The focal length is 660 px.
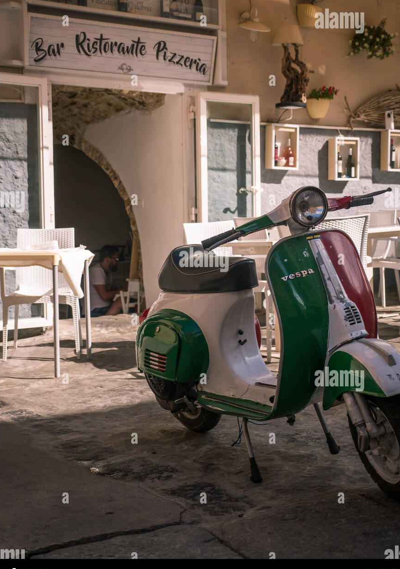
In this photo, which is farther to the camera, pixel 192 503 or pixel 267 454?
pixel 267 454

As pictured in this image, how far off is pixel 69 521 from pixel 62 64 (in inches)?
184

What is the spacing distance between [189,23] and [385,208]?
125 inches

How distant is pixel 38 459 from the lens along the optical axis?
2656 millimetres

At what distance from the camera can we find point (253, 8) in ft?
21.4

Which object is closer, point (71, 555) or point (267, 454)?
point (71, 555)

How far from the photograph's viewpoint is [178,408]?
2.64m

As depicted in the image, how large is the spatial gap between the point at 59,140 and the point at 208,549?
8.73 metres

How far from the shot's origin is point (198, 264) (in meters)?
2.61

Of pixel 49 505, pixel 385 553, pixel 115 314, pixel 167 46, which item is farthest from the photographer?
pixel 115 314

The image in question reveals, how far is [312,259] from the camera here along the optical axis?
228cm

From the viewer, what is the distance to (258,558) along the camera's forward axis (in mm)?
1791

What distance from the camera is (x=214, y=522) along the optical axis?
6.66 ft

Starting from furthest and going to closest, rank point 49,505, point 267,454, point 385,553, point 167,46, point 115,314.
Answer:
point 115,314, point 167,46, point 267,454, point 49,505, point 385,553

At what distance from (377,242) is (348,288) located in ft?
16.0

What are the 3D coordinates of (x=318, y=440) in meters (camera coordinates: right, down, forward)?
(0.51, 0.67, 2.83)

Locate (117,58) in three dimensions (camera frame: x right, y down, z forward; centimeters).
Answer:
(-76, -208, 608)

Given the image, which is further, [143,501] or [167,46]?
[167,46]

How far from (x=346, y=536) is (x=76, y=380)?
97.0 inches

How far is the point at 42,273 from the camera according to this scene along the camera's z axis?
5.07 meters

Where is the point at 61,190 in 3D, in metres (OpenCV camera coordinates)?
(-2.29, -1.57, 10.97)

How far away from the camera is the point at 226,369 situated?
2517mm

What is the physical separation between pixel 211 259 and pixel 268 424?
950 millimetres
